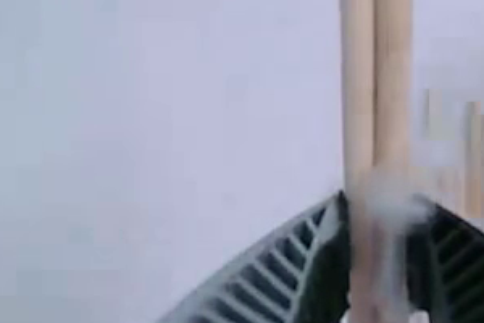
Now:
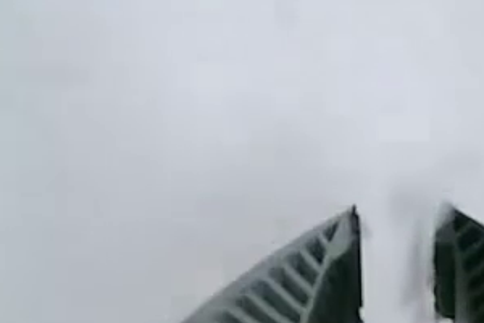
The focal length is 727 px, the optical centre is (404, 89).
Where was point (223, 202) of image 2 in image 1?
[206, 252]
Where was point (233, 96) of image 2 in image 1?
[216, 186]
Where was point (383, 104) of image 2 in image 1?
[310, 192]
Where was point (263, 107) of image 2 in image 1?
[235, 193]
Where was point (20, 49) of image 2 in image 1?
[74, 153]
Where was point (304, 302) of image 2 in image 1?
on the gripper
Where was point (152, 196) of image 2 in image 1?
[159, 248]
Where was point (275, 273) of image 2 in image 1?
on the gripper
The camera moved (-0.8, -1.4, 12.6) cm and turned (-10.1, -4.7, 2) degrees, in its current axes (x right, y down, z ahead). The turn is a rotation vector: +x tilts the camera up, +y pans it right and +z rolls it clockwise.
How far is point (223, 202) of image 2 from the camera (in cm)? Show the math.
Match in image 1: (206, 252)
Lens distortion: small
Without the rotation = (206, 252) rotated by (10.1, 4.7, -2) degrees = (276, 125)
Shift in y = 125 - 202 = -77 px
Pixels from centre = 125 - 89 = 36 px
Depth = (focal length * move down - pixels from centre * move ahead) / shift = (727 * (-1.4) - 36 * 12.6) / (-77) = (-1017.8 - 453.6) / (-77) = -1471.4 / (-77) = 19.1 cm
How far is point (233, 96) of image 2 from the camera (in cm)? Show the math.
Match in image 1: (216, 186)
Lens distortion: small
Without the rotation = (216, 186) rotated by (10.1, 4.7, -2) degrees = (281, 62)
Shift in x = 281 - 233 = 48 px
Pixels from centre = 281 - 404 = -123 px
Depth = (focal length * move right - pixels from centre * move ahead) / shift = (727 * (-0.8) - (-123) * 12.6) / 48 = (-581.6 - (-1549.8)) / 48 = 968.2 / 48 = 20.2 cm
